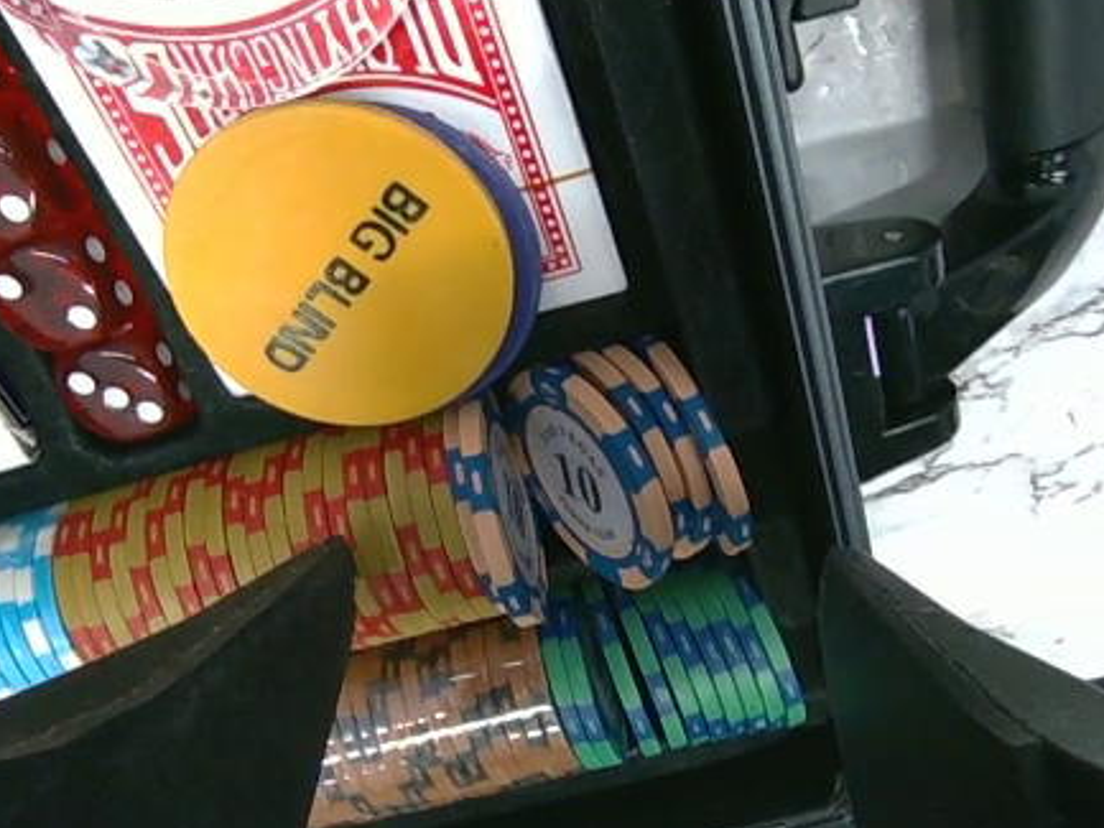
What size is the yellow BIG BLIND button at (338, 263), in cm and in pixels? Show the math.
Real size ≈ 4.7 cm
Edge pixels: (167, 263), (511, 263)
Size in pixels = 511 - 167 = 344 px
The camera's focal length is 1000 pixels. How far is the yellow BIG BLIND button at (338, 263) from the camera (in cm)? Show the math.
Distance from the camera = focal length · real size / size in pixels = 1000 · 4.7 / 344 = 13.7 cm
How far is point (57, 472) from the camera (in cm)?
16.5
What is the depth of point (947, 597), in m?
0.233
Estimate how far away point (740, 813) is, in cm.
19.7
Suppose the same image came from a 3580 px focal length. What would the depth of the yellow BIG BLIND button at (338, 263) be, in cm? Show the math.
Distance from the camera = focal length · real size / size in pixels = 3580 · 4.7 / 344 = 48.9 cm
